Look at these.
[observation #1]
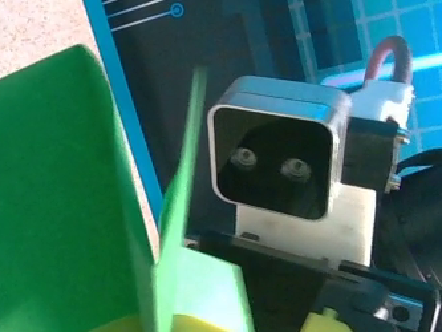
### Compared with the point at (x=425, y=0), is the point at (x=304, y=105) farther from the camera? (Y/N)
N

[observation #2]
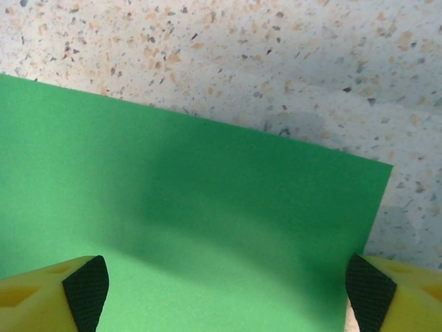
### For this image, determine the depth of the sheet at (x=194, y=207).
10 centimetres

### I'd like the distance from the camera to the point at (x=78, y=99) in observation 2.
11 centimetres

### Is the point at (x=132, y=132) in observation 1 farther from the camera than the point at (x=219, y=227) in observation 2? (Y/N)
Y

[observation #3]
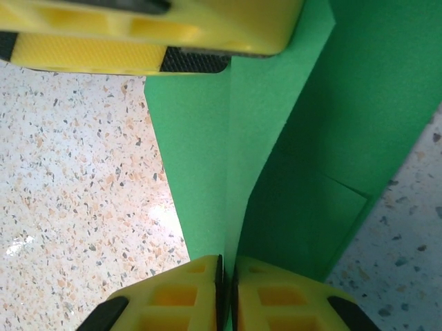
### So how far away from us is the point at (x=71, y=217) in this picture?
14 centimetres

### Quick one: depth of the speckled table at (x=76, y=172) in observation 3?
13 centimetres

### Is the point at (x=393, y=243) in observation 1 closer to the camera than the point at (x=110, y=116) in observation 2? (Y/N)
N

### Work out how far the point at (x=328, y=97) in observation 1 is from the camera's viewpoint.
17 centimetres

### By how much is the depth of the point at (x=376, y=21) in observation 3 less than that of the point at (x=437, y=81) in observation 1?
56 centimetres

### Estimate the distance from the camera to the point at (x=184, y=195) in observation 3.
11 centimetres

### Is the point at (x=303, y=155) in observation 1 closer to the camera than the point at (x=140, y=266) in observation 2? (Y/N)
N

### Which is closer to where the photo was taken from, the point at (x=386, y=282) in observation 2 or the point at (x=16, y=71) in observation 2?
The point at (x=386, y=282) in observation 2

